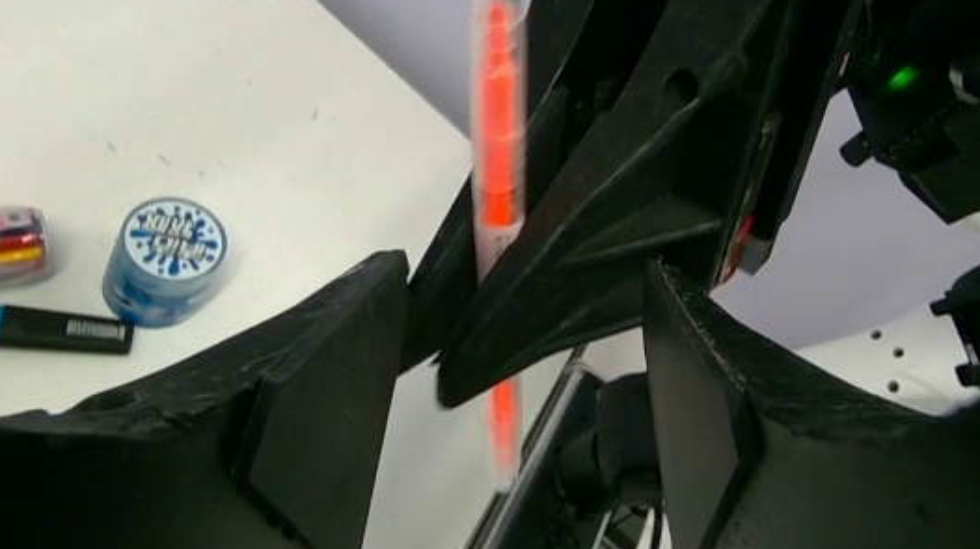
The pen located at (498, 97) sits 130 mm from the camera.
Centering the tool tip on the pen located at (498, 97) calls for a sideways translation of 3 mm left.
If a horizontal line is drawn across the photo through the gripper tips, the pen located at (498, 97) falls above it.
